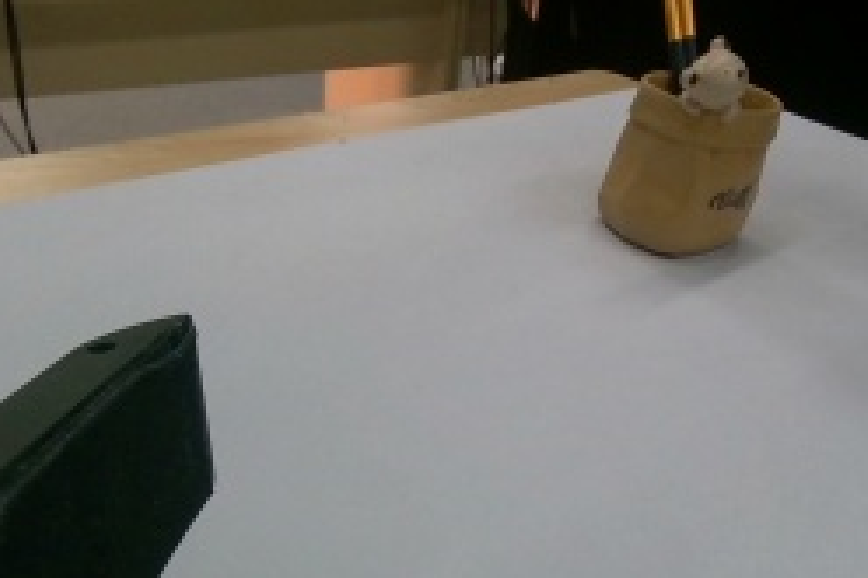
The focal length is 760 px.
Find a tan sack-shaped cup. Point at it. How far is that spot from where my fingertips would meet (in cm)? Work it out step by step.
Where the fingertips would meet: at (571, 342), depth ≈ 11.2 cm
Tan sack-shaped cup: at (680, 183), depth ≈ 37.2 cm
Forward = object depth − fingertip depth = 37.2 − 11.2 = 26.0 cm
Right of the fingertips ≈ 7.7 cm
Down from the fingertips ≈ -7.3 cm
Distance = √(forward² + right² + down²) = √(26.0² + 7.7² + (-7.3)²) = 28.1 cm
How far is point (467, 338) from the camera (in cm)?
30.6
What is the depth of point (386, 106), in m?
0.589
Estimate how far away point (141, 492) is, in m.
0.075
